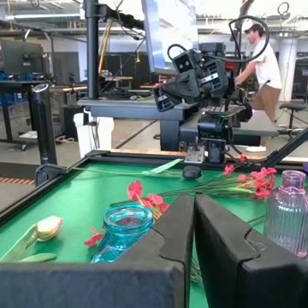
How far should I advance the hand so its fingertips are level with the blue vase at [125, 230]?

4.6 in more.

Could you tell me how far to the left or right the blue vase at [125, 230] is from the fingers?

It's 2.0 in to the left.

